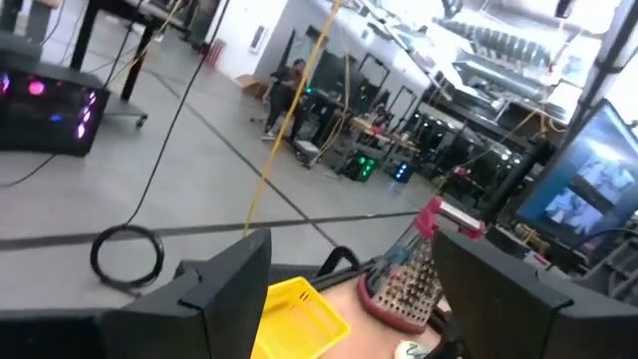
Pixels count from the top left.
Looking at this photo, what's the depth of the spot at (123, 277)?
approx. 1.39m
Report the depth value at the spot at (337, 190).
approx. 4.03m
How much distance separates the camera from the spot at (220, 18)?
approx. 5.88m
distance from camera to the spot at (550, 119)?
approx. 4.04m
